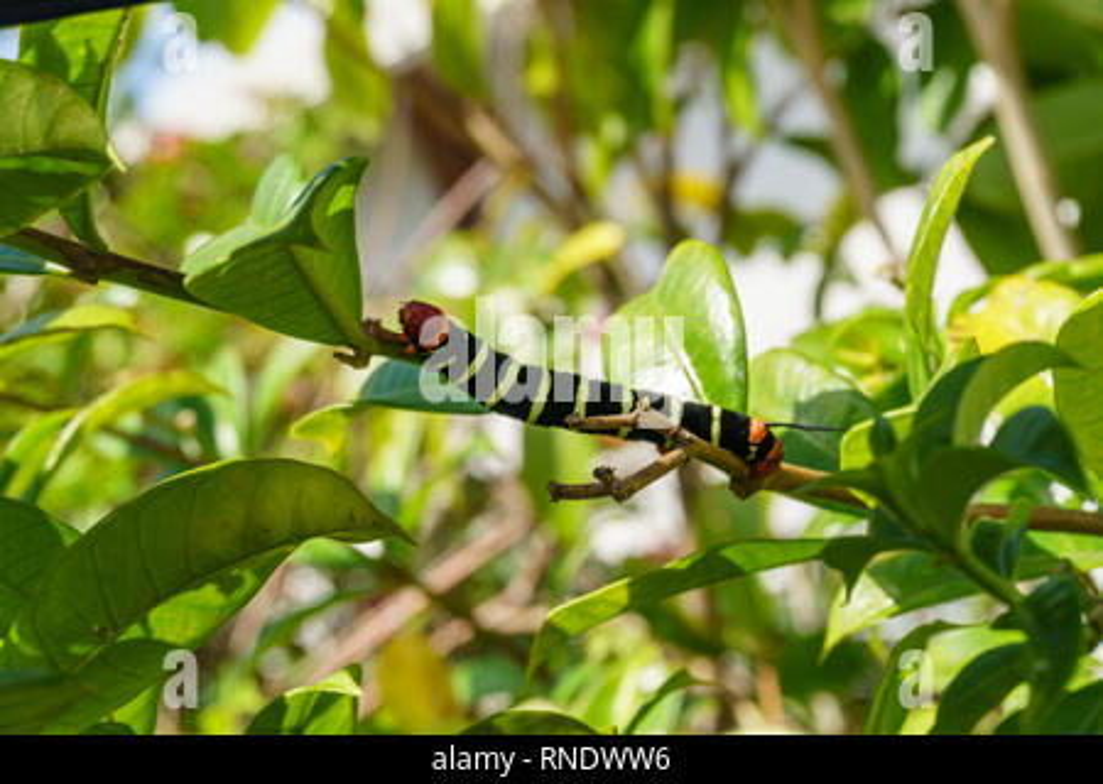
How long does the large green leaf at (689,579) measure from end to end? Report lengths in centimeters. 10.5 centimetres
